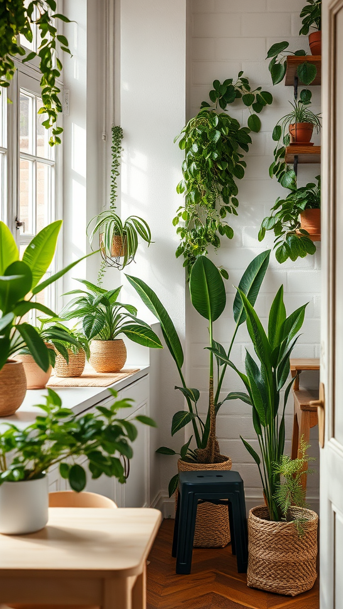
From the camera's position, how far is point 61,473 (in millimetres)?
1182

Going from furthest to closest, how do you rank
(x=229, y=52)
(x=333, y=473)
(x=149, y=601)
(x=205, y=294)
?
1. (x=229, y=52)
2. (x=205, y=294)
3. (x=149, y=601)
4. (x=333, y=473)

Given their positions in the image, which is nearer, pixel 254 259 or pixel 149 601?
pixel 149 601

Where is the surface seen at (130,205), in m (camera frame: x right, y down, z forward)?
(-0.23, -0.57, 3.51)

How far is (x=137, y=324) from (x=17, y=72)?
130cm

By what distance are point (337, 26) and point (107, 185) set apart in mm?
2083

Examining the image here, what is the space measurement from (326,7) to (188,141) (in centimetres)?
159

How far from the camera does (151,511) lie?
1.39 metres

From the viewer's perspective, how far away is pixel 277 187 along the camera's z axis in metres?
3.58

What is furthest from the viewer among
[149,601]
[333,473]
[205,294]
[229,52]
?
[229,52]

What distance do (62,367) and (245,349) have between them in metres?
1.10

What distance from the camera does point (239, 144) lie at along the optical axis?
11.5 ft

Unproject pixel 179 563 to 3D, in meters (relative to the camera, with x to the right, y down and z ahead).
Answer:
(0.04, 1.19, 2.79)

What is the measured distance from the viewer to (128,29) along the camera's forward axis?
3463 millimetres

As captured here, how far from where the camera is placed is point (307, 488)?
3593mm

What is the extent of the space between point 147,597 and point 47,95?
2041 mm

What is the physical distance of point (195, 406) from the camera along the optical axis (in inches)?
128

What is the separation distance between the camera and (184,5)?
3.41 meters

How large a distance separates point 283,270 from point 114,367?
4.07 feet

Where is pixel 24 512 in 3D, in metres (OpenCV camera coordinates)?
(-0.30, 0.42, 1.23)

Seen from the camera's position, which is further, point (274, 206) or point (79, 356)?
point (274, 206)

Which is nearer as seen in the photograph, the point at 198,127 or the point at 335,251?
the point at 335,251

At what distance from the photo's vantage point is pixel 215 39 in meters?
3.59
